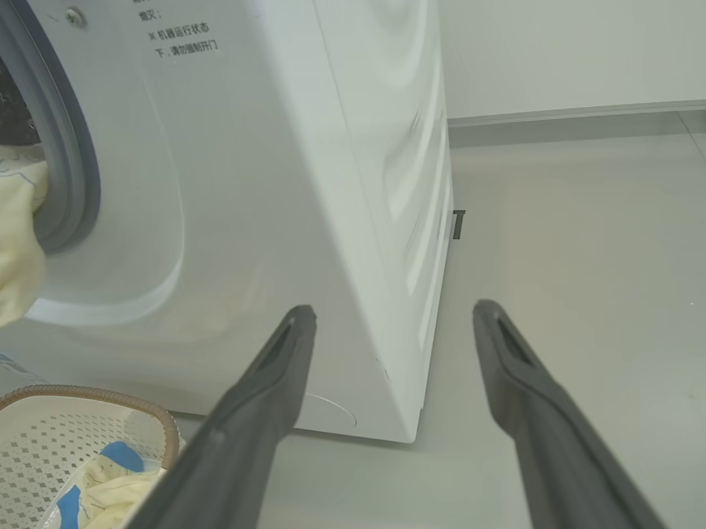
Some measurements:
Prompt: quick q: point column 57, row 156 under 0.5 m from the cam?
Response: Yes.

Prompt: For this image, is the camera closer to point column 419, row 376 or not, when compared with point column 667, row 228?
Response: Yes.

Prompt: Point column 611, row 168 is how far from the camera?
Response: 0.672 m.

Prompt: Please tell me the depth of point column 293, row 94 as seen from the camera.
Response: 0.175 m.

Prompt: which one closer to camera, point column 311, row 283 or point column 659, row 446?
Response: Point column 311, row 283.

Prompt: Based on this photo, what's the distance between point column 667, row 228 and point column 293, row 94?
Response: 0.643 m.

